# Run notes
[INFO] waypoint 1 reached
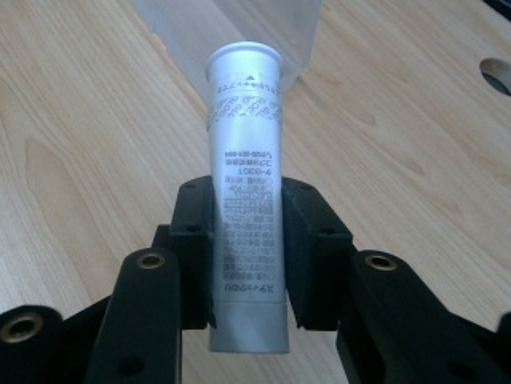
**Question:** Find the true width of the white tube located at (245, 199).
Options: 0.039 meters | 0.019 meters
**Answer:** 0.019 meters

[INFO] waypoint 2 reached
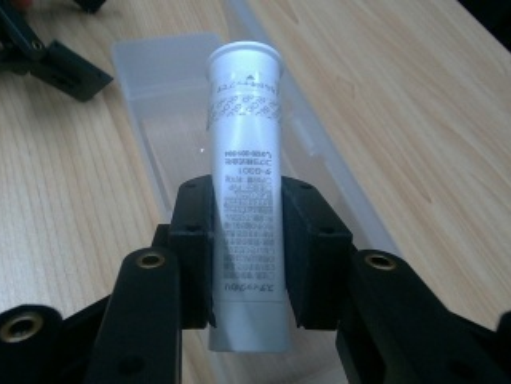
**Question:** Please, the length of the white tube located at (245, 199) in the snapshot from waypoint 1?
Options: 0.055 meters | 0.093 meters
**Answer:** 0.093 meters

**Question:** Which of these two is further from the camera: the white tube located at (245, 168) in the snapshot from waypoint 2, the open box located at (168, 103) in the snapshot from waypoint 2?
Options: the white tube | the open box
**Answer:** the open box

